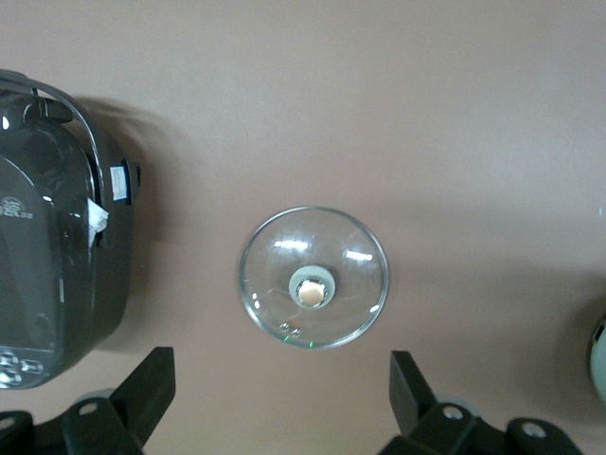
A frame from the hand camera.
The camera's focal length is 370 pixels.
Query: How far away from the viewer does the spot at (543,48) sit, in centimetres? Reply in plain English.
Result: The distance from the camera to the spot at (543,48) is 51.6 cm.
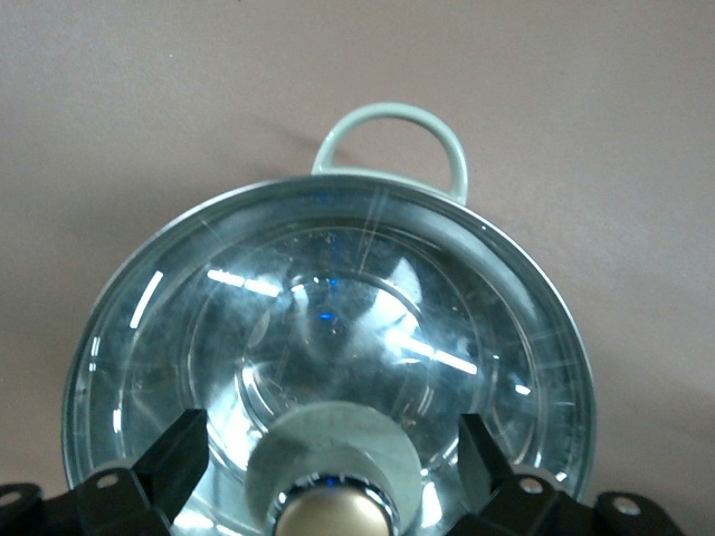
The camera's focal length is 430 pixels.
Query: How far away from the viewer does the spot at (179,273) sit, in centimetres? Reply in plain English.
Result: The distance from the camera to the spot at (179,273) is 19.7 cm.
